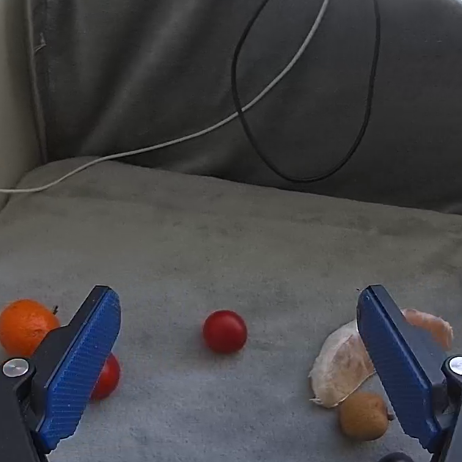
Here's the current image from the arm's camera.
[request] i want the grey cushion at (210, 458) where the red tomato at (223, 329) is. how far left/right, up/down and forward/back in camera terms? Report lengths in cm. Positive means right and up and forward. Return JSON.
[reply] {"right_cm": 0.6, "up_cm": 5.7, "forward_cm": 4.5}
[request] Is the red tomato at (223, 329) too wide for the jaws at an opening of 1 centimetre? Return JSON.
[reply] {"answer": true}
